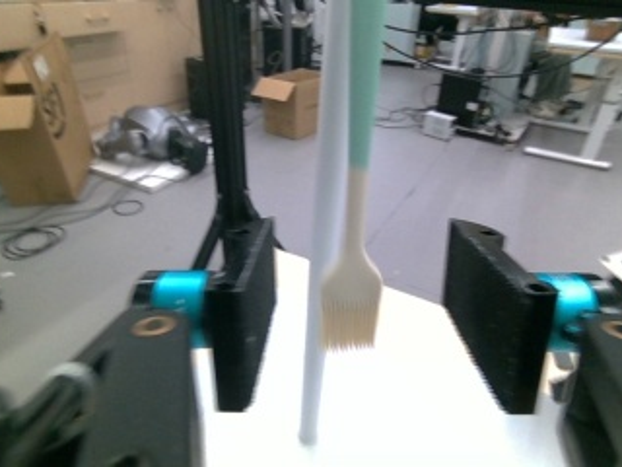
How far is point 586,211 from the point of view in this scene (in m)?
2.17

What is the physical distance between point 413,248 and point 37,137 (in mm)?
1677

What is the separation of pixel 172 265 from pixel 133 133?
1.00m

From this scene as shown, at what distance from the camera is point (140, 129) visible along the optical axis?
89.37 inches

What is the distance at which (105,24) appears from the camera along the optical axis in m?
2.45

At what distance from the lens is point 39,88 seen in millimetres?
1776

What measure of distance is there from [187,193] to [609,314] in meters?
2.18

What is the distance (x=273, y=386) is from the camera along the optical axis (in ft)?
1.45

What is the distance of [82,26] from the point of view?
2.33m

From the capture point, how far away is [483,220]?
80.21 inches

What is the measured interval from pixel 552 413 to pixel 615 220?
6.919ft

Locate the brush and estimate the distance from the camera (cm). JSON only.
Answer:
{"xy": [354, 253], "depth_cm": 18.7}

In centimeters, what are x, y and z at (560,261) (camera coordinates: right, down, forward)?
(107.0, 12.1, 177.2)

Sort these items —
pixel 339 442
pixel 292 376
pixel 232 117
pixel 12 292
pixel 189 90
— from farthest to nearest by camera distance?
pixel 189 90 → pixel 12 292 → pixel 232 117 → pixel 292 376 → pixel 339 442

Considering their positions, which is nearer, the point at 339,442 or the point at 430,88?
the point at 339,442

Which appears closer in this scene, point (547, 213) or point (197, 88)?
point (547, 213)

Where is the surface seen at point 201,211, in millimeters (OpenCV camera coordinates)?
(-515, -105, 1999)

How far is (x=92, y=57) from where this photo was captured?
2.45 meters
